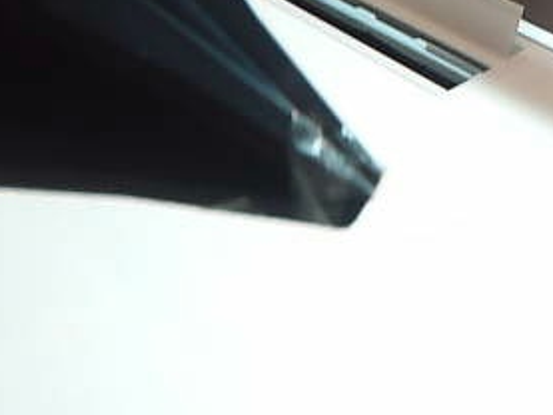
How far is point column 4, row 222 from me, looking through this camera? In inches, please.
24.9 inches

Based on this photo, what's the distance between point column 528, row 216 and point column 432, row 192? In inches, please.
2.9 inches

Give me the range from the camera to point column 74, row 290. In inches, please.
23.1 inches

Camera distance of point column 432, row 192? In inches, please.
26.3 inches

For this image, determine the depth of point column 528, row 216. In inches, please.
25.6 inches

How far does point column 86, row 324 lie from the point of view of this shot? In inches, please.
22.3 inches

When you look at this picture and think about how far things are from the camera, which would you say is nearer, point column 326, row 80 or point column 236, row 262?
point column 236, row 262

